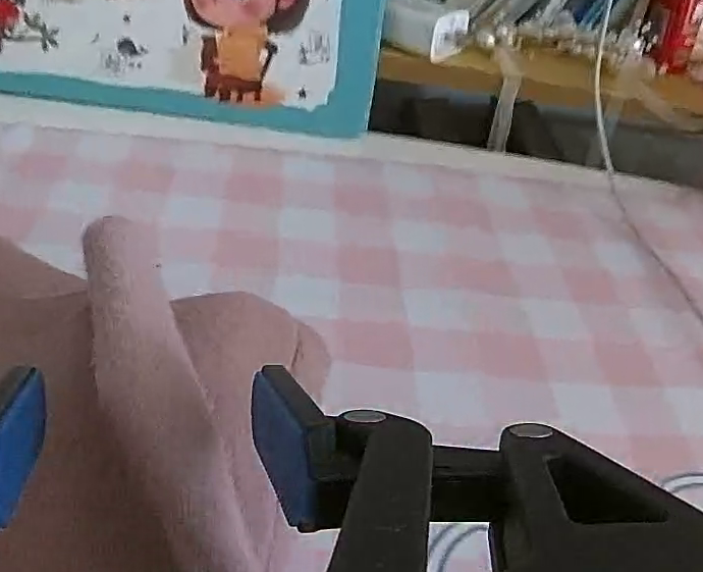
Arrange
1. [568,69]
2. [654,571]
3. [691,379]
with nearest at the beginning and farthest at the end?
[654,571] → [691,379] → [568,69]

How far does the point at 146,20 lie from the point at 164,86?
39 mm

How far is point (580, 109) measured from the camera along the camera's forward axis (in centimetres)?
44.4

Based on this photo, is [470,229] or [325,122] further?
[325,122]

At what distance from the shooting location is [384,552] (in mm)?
70

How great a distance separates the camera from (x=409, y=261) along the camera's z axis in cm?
33.0

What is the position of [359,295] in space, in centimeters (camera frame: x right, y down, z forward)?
(0.3, 0.4, 30.4)

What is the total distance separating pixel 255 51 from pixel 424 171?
0.375ft

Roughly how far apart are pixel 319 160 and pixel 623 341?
0.18 metres

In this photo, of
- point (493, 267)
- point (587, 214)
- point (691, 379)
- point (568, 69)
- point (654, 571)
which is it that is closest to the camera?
point (654, 571)

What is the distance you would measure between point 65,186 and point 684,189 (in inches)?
14.06

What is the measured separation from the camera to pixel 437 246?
0.34 metres

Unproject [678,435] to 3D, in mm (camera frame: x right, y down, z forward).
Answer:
(125, 57, 264)

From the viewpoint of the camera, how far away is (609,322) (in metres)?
0.32

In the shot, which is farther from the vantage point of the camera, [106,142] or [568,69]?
[568,69]

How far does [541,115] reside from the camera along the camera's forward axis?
465 mm

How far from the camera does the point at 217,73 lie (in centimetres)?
40.9

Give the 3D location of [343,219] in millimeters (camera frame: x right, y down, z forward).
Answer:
(-3, -30, 349)

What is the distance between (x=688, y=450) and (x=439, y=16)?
0.28m

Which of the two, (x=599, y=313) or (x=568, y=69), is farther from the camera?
(x=568, y=69)

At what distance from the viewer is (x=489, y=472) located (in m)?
0.09

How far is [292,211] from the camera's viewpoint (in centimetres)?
34.9

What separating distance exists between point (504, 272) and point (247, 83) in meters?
0.18
